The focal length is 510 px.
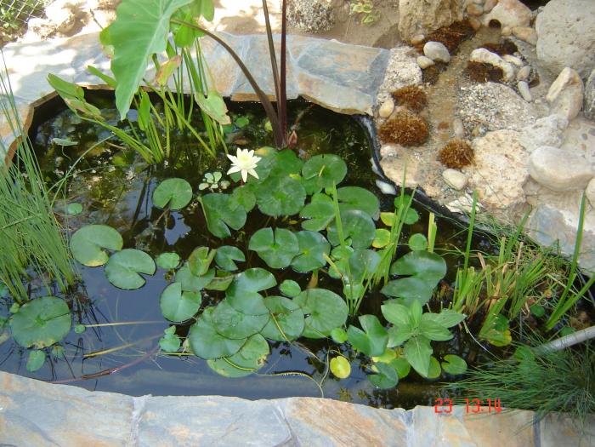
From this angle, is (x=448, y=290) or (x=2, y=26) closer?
(x=448, y=290)

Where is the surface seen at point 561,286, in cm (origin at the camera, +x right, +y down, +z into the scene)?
(110, 26, 212)

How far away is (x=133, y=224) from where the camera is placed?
2.41 m

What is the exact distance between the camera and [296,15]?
129 inches

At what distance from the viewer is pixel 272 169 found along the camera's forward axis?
2.47m

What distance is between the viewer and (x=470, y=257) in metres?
2.28

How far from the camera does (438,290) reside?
85.0 inches

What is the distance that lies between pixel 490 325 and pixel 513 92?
1.34 m

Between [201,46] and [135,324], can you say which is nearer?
[135,324]

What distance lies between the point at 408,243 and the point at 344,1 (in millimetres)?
1837

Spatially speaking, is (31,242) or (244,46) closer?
(31,242)

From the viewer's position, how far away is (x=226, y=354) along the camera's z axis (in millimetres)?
1923

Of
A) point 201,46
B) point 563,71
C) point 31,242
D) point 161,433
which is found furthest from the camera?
point 201,46

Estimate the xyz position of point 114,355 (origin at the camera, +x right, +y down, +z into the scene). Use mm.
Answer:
(-716, 515, 1992)

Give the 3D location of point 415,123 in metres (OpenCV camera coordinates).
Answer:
(0.59, -0.50, 2.57)

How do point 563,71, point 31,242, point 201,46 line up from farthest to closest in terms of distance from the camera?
1. point 201,46
2. point 563,71
3. point 31,242

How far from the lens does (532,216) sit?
90.4 inches

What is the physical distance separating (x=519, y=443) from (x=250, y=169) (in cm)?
140

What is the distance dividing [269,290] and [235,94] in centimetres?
122

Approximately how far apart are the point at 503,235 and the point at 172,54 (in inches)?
64.7

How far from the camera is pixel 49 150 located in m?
2.72

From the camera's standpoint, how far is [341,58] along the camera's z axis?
291 centimetres

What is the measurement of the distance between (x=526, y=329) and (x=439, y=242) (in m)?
0.52
